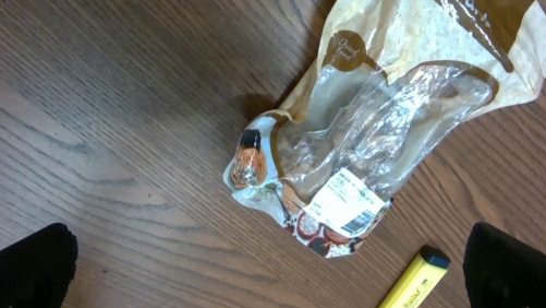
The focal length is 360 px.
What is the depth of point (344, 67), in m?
0.203
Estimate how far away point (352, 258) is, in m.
0.285
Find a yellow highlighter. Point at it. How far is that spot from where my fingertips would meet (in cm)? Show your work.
Where the fingertips would meet: at (259, 244), depth ≈ 9.5 cm
Yellow highlighter: at (425, 272), depth ≈ 28.1 cm
Forward = object depth - fingertip depth = 28.1 - 9.5 = 18.6 cm
Right of the fingertips ≈ 13.1 cm
Down from the fingertips ≈ 8.9 cm
Total distance = √(forward² + right² + down²) = √(18.6² + 13.1² + 8.9²) = 24.4 cm
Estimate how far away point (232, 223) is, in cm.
26.0
